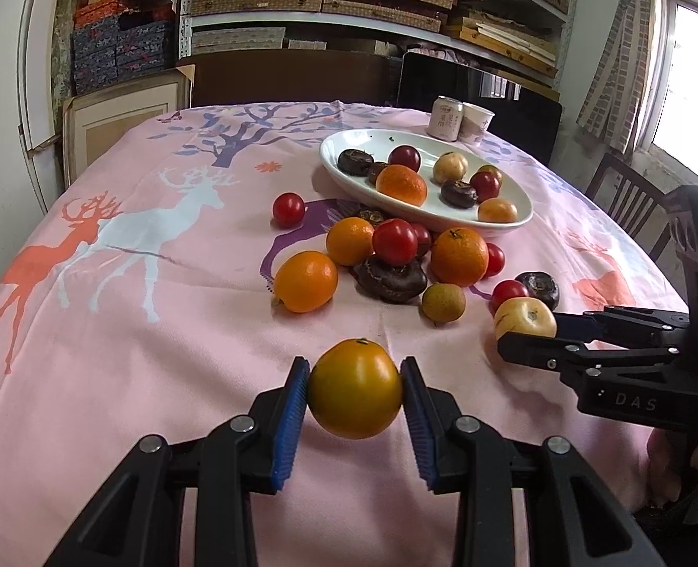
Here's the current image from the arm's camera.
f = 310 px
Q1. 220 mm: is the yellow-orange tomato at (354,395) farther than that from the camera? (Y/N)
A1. N.

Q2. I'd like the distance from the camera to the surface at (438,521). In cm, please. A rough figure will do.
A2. 10 cm from the camera.

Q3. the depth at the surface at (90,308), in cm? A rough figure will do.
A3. It's 15 cm away.

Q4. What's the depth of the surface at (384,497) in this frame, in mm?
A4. It's about 114 mm away.

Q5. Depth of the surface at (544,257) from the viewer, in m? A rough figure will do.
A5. The depth is 0.29 m.

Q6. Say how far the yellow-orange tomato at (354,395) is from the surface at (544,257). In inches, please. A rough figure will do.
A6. Close to 11 in.

